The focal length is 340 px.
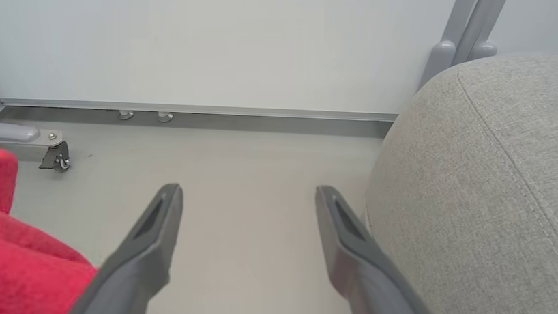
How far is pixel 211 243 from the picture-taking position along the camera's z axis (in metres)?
0.57

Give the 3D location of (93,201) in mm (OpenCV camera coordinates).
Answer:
(-364, 87, 617)

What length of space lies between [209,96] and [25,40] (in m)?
0.39

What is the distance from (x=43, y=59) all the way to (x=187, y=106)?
1.041 feet

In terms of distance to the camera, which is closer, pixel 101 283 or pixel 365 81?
pixel 101 283

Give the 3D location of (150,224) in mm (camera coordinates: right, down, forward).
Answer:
(-35, 19, 88)

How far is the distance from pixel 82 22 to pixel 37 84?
213 millimetres

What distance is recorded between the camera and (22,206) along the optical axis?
595 millimetres

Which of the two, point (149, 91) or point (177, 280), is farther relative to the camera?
point (149, 91)

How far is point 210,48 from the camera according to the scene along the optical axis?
0.63 m

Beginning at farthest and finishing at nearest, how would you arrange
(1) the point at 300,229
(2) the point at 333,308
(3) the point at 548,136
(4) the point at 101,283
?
(1) the point at 300,229, (2) the point at 333,308, (3) the point at 548,136, (4) the point at 101,283

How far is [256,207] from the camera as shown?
2.059 ft

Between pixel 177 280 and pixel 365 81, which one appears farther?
pixel 365 81

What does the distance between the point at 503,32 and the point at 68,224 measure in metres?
0.84

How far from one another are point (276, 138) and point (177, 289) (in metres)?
0.40

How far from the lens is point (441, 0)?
0.57 meters

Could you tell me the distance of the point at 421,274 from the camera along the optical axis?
0.31 m

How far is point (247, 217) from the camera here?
612 mm

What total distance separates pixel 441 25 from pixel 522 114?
0.37m

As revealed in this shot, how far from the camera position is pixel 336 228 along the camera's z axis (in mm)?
91

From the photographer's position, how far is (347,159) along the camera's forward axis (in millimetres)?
735

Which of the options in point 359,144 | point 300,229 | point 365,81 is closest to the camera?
point 300,229

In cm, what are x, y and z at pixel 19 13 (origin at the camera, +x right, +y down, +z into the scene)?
(-49.4, -27.7, 57.9)
